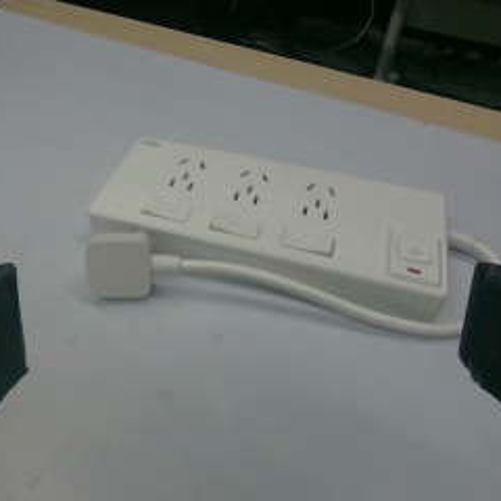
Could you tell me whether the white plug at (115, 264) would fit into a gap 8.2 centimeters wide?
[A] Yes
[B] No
A
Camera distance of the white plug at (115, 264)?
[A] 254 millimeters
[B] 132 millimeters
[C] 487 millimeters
A
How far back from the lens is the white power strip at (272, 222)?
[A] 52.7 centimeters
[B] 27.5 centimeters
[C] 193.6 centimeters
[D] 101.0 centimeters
B
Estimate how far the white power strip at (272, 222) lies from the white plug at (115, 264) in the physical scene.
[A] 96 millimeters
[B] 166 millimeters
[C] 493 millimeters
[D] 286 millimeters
A
